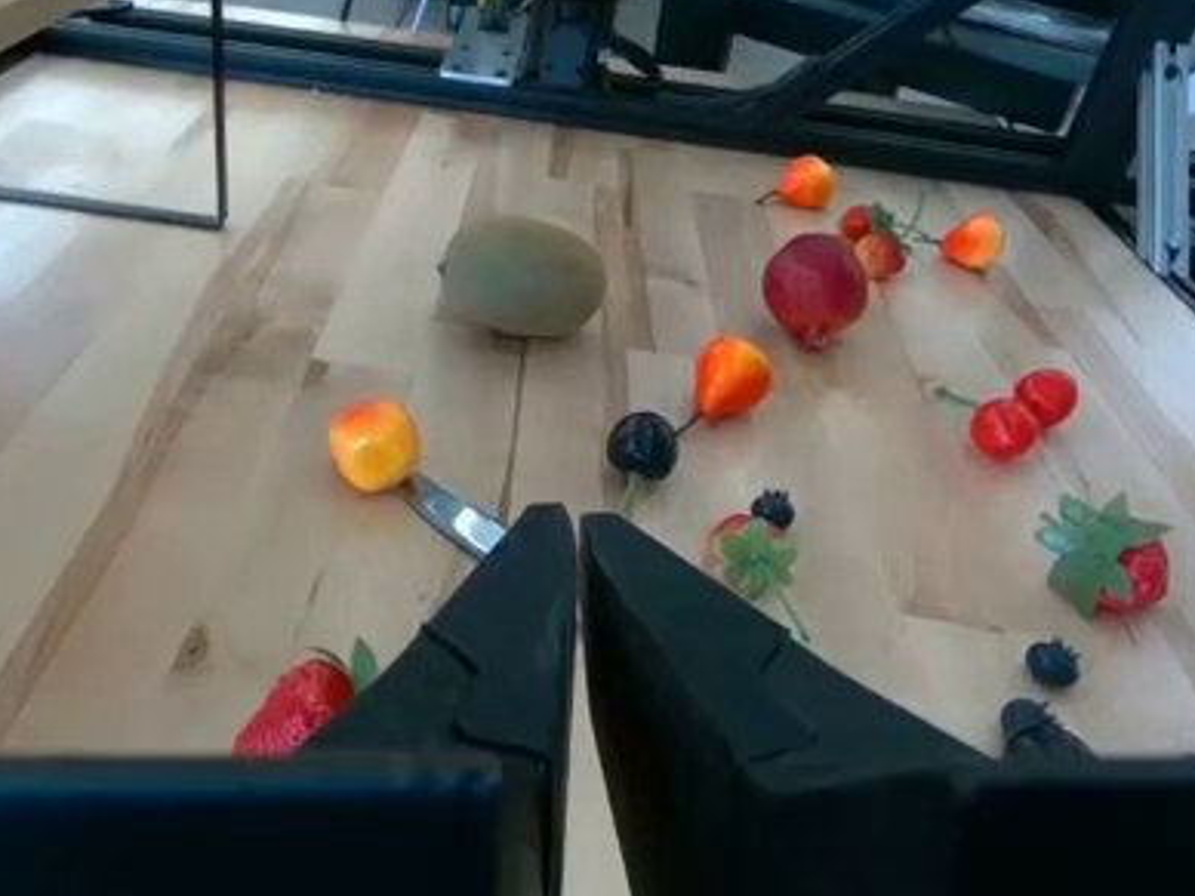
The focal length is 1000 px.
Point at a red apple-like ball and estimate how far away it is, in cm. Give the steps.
Position in the image: (817, 278)
Edge pixels: (786, 248), (848, 325)
Apparent size = √((848 - 786)² + (325 - 248)²) = 99 px
True size ≈ 4.5 cm
Distance = focal length · true size / apparent size = 1000 · 4.5 / 99 = 45.5 cm
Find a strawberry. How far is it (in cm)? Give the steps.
Position in the image: (1110, 568)
Edge pixels: (1101, 510), (1108, 611)
Apparent size = √((1108 - 1101)² + (611 - 510)²) = 101 px
True size ≈ 3.3 cm
Distance = focal length · true size / apparent size = 1000 · 3.3 / 101 = 32.7 cm
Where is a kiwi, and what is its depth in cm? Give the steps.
Position in the image: (522, 272)
Edge pixels: (443, 256), (601, 298)
Apparent size = √((601 - 443)² + (298 - 256)²) = 163 px
True size ≈ 7.1 cm
Distance = focal length · true size / apparent size = 1000 · 7.1 / 163 = 43.6 cm
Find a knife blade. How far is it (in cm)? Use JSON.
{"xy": [466, 524], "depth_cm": 33.2}
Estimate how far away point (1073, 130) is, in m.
0.67
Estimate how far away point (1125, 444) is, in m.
0.42
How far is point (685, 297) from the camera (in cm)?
49.4
